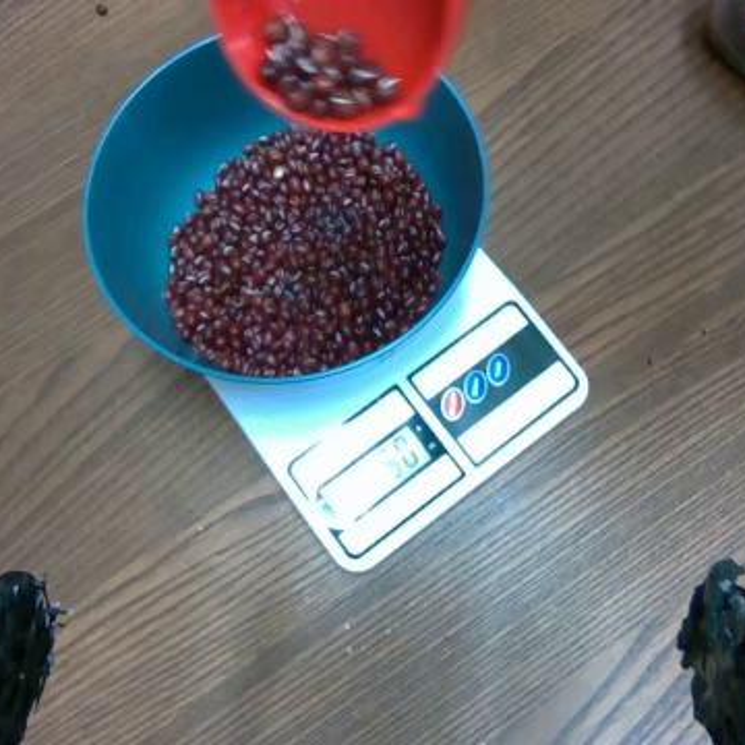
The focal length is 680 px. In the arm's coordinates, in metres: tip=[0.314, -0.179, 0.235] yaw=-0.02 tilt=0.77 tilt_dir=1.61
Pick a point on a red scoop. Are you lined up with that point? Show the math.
Red scoop: at (433, 38)
Spot straight below the gripper: (402, 598)
Offset right in the image ≈ 0.012 m
Offset up in the image ≈ 0.132 m
Image right, in the arm's axes = (cos(yaw), sin(yaw)) = (cos(-0.02), sin(-0.02)) = (1.000, -0.020)
Image up, in the arm's axes = (-sin(yaw), cos(yaw)) = (0.020, 1.000)
Move = offset right * image right + offset up * image up = 0.012 * (1.000, -0.020) + 0.132 * (0.020, 1.000) = (0.015, 0.132) m
Target = tip + move = (0.314, -0.179) + (0.015, 0.132) = (0.329, -0.047) m
Distance to move = sqrt(0.015^2 + 0.132^2) = 0.133 m
Lined up (within 0.02 m)? 0.133 >= 0.02, so no
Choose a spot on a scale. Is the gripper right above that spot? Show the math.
Scale: at (425, 423)
Spot straight below the gripper: (402, 598)
Offset right in the image ≈ 0.011 m
Offset up in the image ≈ 0.082 m
Image right, in the arm's axes = (cos(yaw), sin(yaw)) = (cos(-0.02), sin(-0.02)) = (1.000, -0.020)
Image up, in the arm's axes = (-sin(yaw), cos(yaw)) = (0.020, 1.000)
Move = offset right * image right + offset up * image up = 0.011 * (1.000, -0.020) + 0.082 * (0.020, 1.000) = (0.013, 0.082) m
Target = tip + move = (0.314, -0.179) + (0.013, 0.082) = (0.327, -0.097) m
Distance to move = sqrt(0.013^2 + 0.082^2) = 0.083 m
Lined up (within 0.02 m)? 0.083 >= 0.02, so no
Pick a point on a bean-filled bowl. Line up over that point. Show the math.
Bean-filled bowl: at (137, 228)
Spot straight below the gripper: (402, 598)
Offset right in the image ≈ -0.120 m
Offset up in the image ≈ 0.161 m
Image right, in the arm's axes = (cos(yaw), sin(yaw)) = (cos(-0.02), sin(-0.02)) = (1.000, -0.020)
Image up, in the arm's axes = (-sin(yaw), cos(yaw)) = (0.020, 1.000)
Move = offset right * image right + offset up * image up = -0.120 * (1.000, -0.020) + 0.161 * (0.020, 1.000) = (-0.117, 0.163) m
Target = tip + move = (0.314, -0.179) + (-0.117, 0.163) = (0.197, -0.016) m
Distance to move = sqrt((-0.117)^2 + 0.163^2) = 0.201 m
Lined up before moving (within 0.02 m)? 0.201 >= 0.02, so no
